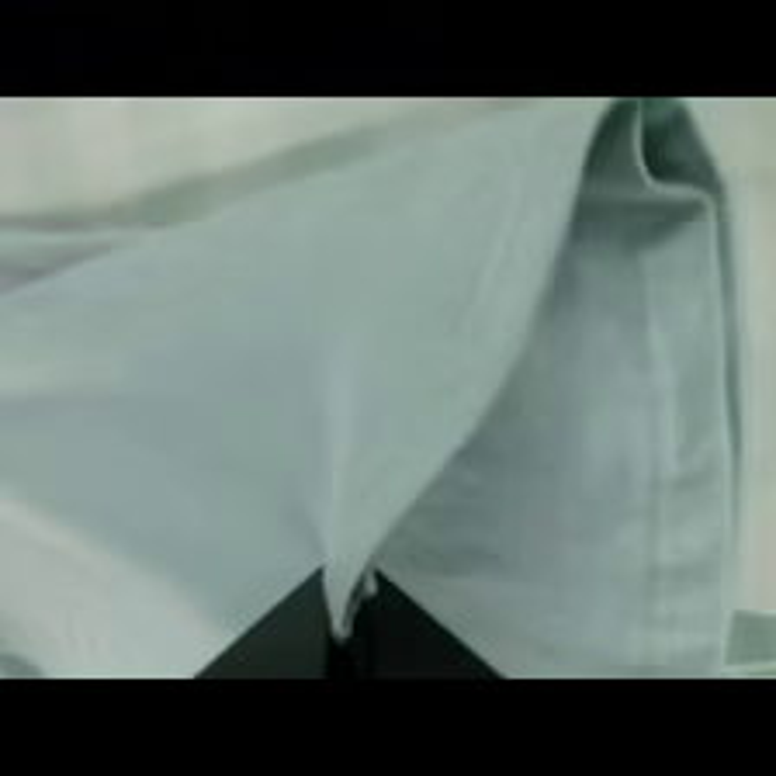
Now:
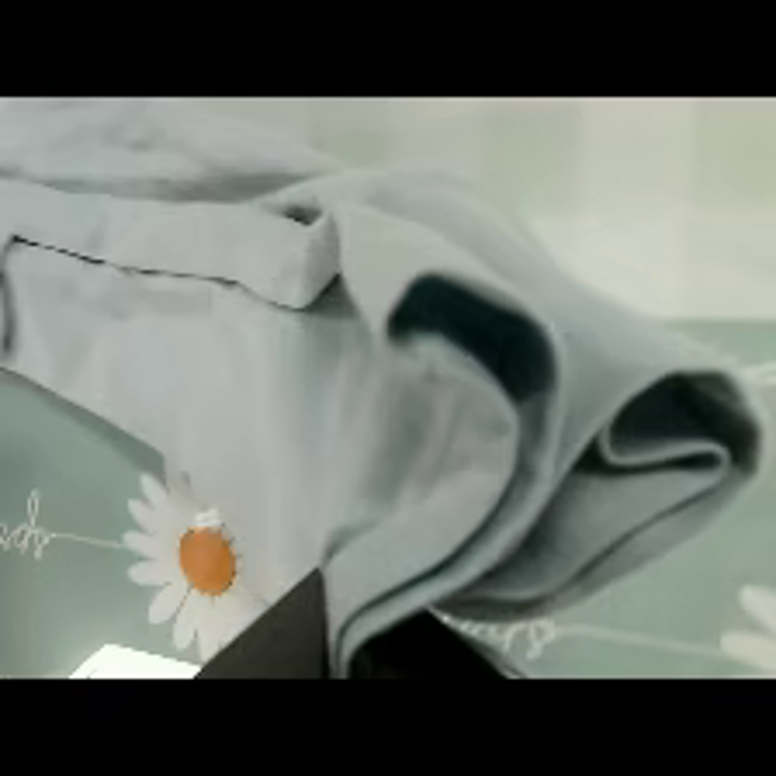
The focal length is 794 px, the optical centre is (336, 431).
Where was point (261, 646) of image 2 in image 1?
on the gripper
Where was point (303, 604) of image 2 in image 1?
on the gripper
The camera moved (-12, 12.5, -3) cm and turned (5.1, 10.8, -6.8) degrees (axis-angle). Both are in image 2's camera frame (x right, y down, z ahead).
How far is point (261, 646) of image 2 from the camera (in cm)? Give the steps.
In image 1: it moves with the camera, so can't triangulate
Estimated depth ~ 14.3 cm
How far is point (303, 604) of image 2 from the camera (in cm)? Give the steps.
In image 1: it moves with the camera, so can't triangulate
Estimated depth ~ 16.5 cm
